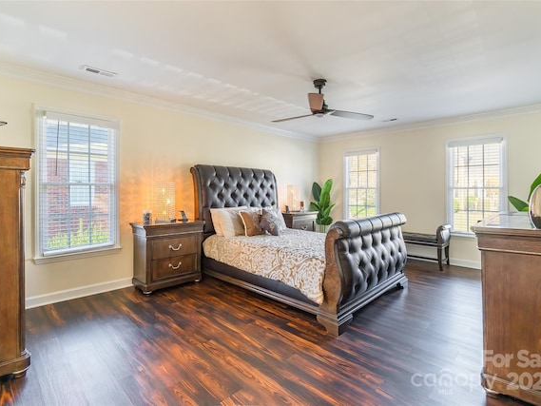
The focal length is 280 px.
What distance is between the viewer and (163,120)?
4174mm

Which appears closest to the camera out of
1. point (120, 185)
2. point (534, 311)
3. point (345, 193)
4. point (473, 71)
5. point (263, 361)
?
point (534, 311)

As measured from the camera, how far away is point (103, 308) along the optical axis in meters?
3.15

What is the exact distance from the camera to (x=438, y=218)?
512 centimetres

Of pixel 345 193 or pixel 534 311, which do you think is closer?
pixel 534 311

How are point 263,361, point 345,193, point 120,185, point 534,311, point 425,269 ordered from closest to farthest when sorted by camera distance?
1. point 534,311
2. point 263,361
3. point 120,185
4. point 425,269
5. point 345,193

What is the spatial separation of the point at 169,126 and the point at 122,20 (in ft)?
6.94

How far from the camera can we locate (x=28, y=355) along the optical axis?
2050mm

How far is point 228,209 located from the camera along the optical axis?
14.2 feet

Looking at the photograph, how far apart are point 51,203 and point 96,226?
550mm

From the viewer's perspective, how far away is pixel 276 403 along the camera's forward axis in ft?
5.60

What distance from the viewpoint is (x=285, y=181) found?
611 centimetres

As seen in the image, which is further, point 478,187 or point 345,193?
point 345,193

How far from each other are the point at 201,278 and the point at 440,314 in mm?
3041

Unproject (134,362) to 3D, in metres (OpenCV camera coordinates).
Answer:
(-1.04, 1.22, 2.14)

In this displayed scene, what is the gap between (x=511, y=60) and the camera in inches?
109

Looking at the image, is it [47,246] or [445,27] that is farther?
[47,246]

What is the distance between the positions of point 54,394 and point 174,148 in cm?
323

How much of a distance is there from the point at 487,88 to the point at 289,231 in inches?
129

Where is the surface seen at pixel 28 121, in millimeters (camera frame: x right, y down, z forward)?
(-2680, -905, 3125)

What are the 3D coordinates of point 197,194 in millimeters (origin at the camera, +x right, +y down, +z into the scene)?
(-1123, -132, 4299)

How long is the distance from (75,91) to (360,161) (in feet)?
17.2

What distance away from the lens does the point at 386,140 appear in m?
5.76
